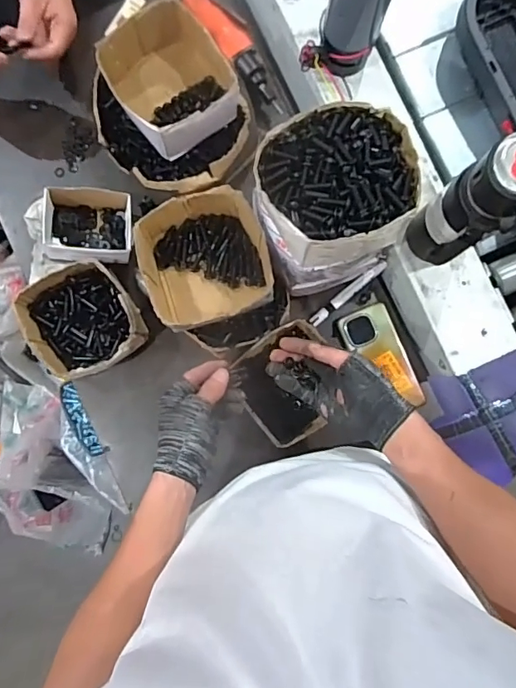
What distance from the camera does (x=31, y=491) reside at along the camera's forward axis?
4.075ft

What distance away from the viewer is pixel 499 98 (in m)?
0.645

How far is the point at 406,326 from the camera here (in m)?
0.734

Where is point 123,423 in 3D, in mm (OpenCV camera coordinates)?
(-204, 119, 734)

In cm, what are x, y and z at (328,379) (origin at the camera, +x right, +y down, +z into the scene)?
(8.4, 4.3, 59.4)

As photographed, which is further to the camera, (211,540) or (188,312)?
(188,312)

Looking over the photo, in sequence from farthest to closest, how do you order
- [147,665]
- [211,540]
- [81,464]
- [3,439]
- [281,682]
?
[3,439] → [81,464] → [211,540] → [147,665] → [281,682]

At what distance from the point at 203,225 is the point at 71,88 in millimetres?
359

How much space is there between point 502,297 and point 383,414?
0.930 feet

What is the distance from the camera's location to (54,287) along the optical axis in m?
0.698

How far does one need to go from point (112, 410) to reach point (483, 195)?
22.07 inches

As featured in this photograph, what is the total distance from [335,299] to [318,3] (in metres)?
0.417

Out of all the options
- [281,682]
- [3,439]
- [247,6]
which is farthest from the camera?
[3,439]

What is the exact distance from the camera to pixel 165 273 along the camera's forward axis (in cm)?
65.5

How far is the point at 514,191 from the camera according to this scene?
1.473 feet

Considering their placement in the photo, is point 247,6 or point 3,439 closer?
point 247,6

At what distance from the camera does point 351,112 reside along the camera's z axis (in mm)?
501

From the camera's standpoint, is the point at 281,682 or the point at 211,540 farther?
the point at 211,540

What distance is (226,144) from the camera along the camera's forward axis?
699 mm

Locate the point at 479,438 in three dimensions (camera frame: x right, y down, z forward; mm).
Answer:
(481, 206, 1077)

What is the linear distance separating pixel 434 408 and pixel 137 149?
567 mm

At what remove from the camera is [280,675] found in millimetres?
272

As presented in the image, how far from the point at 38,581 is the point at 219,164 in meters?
1.651
